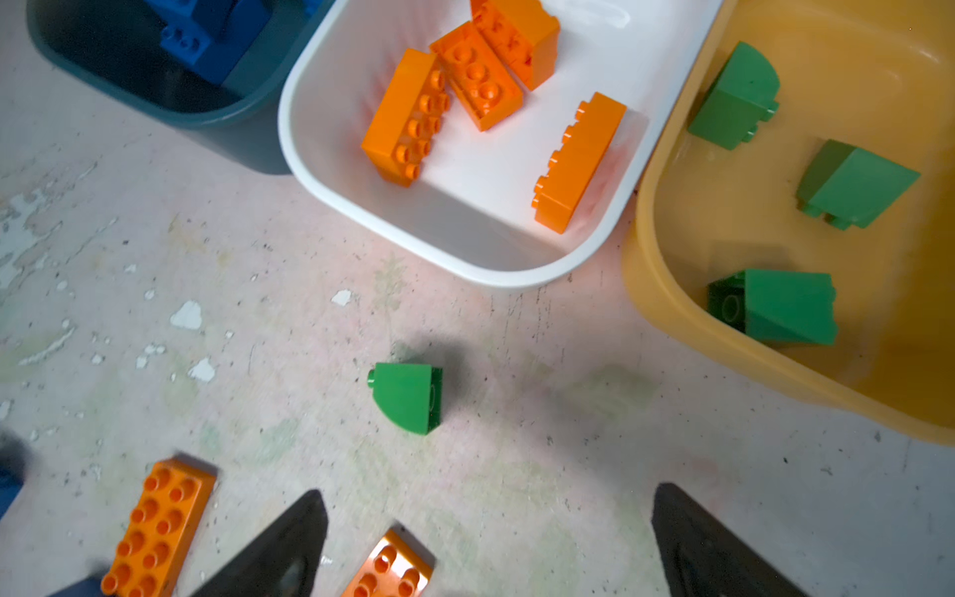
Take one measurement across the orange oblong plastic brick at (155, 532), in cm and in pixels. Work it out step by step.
Physical span ~ 3.3 cm
Edges: (130, 522), (188, 547)
Apparent span = sqrt((188 - 130)**2 + (547 - 522)**2) = 63 px
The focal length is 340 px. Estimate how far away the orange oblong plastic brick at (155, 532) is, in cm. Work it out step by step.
Depth = focal length * physical span / apparent span = 340 * 3.3 / 63 = 17.8 cm
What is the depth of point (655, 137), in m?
0.141
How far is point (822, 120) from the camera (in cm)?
20.3
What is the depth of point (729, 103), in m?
0.181
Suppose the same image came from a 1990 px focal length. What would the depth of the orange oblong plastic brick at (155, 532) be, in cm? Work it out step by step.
Depth = focal length * physical span / apparent span = 1990 * 3.3 / 63 = 104.2 cm
